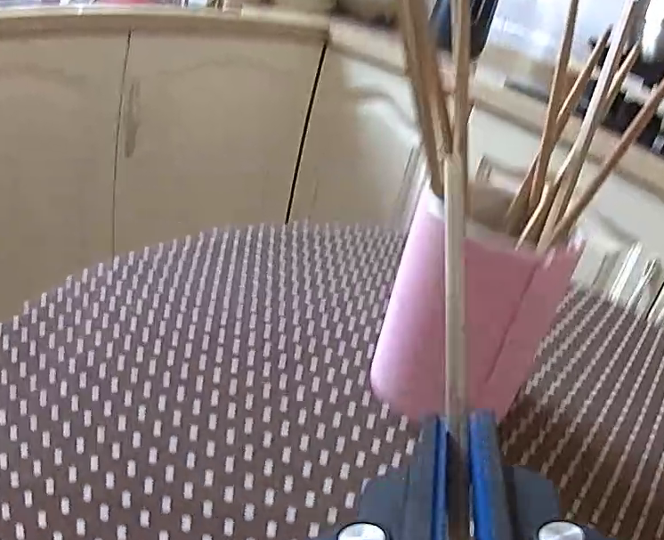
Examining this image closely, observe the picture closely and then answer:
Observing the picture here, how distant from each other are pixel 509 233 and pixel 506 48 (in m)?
1.316

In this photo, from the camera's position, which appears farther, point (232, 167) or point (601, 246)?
point (232, 167)

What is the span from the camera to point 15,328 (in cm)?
26.9

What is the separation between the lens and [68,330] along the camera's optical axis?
28.0cm

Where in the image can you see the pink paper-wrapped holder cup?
(473,310)

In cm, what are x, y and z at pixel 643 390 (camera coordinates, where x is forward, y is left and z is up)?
(32.7, -21.1, -8.4)

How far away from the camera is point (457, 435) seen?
12.1cm

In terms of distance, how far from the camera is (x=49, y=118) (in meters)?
0.816

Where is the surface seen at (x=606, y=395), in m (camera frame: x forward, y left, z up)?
(0.318, -0.176, -0.082)

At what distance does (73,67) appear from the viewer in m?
0.798

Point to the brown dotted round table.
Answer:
(133, 407)

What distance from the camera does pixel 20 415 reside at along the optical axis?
222 millimetres

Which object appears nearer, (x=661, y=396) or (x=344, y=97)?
(x=661, y=396)

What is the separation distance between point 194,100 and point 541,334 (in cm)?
89.1

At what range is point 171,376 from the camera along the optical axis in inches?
10.55

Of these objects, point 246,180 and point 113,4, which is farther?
point 246,180

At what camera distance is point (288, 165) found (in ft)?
3.991

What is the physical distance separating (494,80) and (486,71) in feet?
0.401

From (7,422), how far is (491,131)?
796mm
